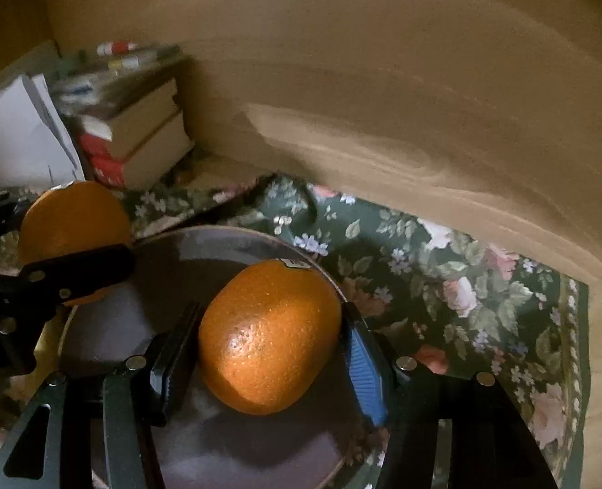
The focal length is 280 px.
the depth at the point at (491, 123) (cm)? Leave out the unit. 16.2
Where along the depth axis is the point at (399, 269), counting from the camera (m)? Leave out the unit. 0.214
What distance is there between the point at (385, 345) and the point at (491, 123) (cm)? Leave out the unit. 18.4
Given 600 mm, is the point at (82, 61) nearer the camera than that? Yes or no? yes
